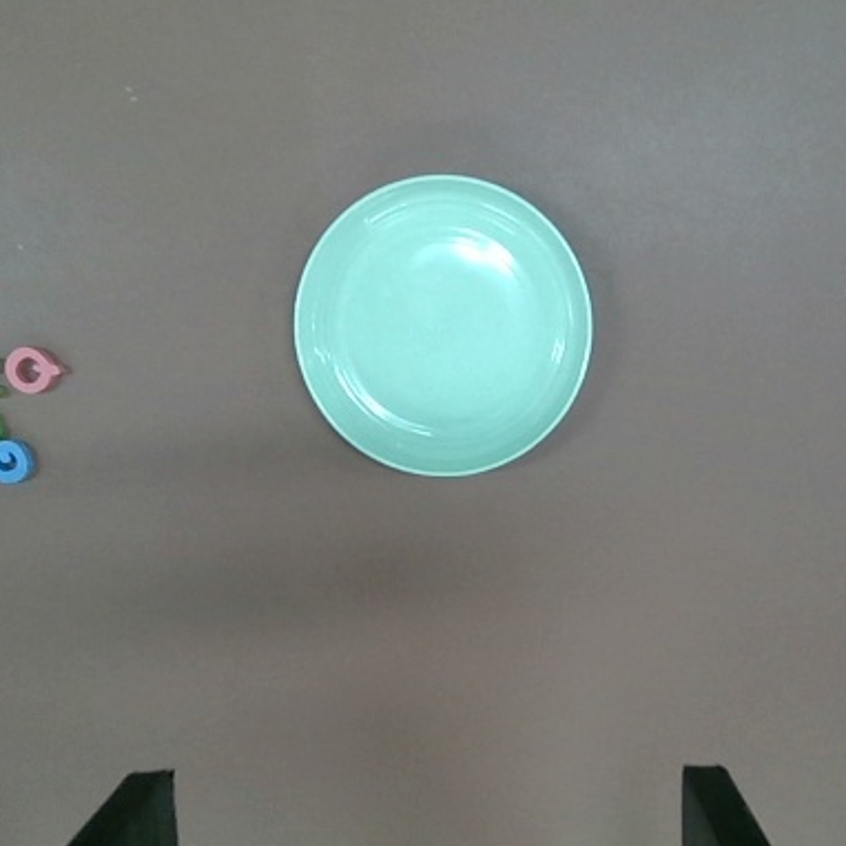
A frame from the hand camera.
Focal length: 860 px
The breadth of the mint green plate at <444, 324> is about 19.7 cm.
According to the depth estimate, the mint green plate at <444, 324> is 59.0 cm from the camera.
